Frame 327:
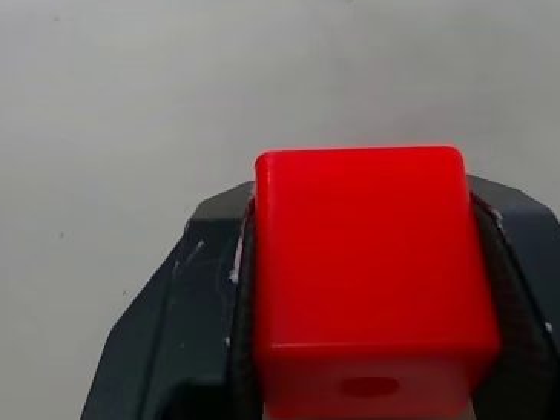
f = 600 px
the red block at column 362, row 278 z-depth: 7 cm
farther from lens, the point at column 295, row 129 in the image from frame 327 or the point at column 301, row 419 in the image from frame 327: the point at column 295, row 129 in the image from frame 327
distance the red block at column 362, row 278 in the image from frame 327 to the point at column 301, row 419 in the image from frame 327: 3 cm
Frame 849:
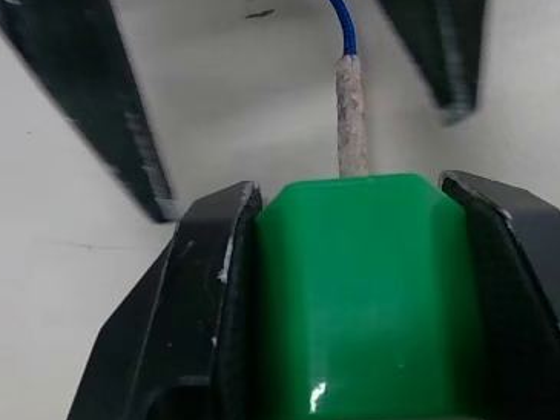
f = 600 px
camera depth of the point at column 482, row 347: 7 cm
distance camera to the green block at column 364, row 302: 7 cm
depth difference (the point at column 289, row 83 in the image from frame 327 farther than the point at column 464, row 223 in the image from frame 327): 5 cm
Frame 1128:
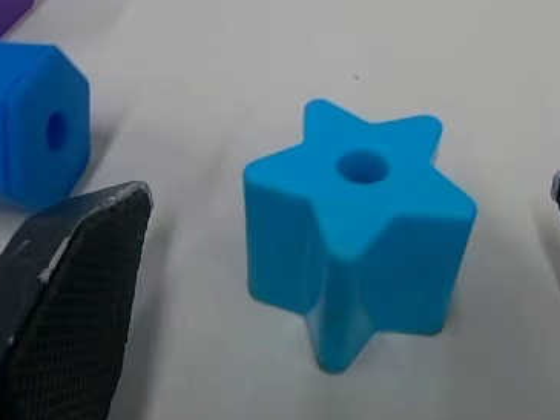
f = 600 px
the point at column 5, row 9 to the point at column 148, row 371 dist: 12 cm
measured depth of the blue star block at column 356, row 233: 9 cm
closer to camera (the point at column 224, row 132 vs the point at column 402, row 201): the point at column 402, row 201
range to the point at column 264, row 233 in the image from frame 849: 8 cm
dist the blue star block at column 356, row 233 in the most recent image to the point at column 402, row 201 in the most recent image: 1 cm
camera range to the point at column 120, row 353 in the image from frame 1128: 9 cm
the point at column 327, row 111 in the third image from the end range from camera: 12 cm
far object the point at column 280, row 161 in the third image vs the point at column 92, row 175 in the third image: the point at column 92, row 175 in the third image
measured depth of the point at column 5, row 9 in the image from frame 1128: 17 cm
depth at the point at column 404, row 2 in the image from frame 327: 14 cm
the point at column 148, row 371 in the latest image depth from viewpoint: 10 cm
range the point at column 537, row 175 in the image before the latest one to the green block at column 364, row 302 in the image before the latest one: 4 cm
